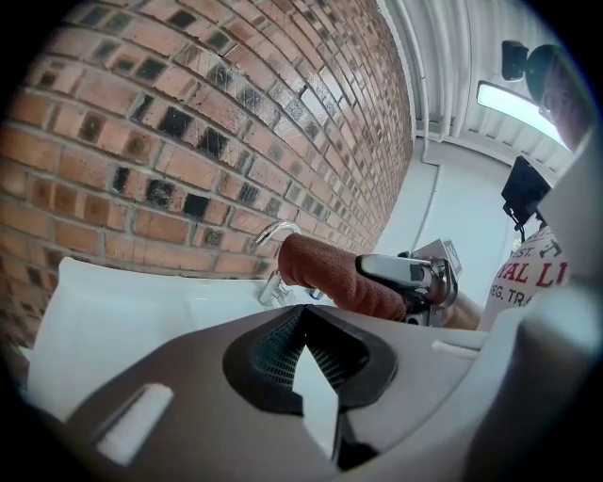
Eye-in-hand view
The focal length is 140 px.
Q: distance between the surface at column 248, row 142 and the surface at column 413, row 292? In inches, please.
around 15 inches

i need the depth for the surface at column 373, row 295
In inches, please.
around 5 inches

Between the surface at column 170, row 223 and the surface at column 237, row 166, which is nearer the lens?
the surface at column 170, row 223

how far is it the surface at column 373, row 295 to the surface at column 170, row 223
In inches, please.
around 14 inches

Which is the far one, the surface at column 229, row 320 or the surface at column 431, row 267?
the surface at column 229, row 320

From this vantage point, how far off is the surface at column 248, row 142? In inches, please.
around 10 inches

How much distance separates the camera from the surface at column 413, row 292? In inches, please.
around 6 inches

